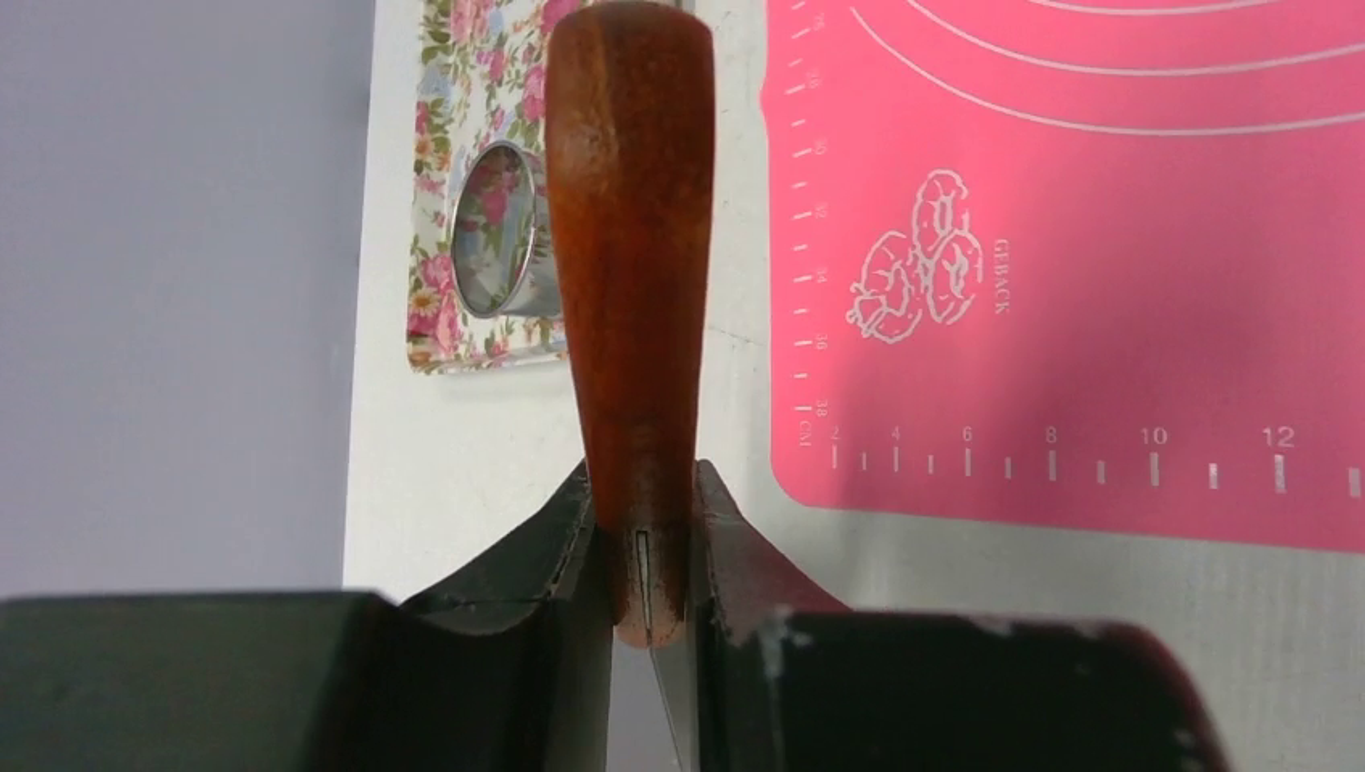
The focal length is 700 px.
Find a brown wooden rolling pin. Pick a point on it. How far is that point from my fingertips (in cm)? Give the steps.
Where the fingertips would meet: at (654, 474), depth ≈ 14.9 cm
Brown wooden rolling pin: at (633, 71), depth ≈ 6.2 cm
Ahead = object depth - fingertip depth = 6.2 - 14.9 = -8.7 cm
Right of the fingertips ≈ 0.1 cm
Down from the fingertips ≈ -4.6 cm
Straight-line distance = sqrt(ahead^2 + right^2 + down^2) = sqrt((-8.7)^2 + 0.1^2 + (-4.6)^2) = 9.8 cm
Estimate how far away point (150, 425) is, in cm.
46.1
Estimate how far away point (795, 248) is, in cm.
20.9
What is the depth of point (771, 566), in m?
0.09
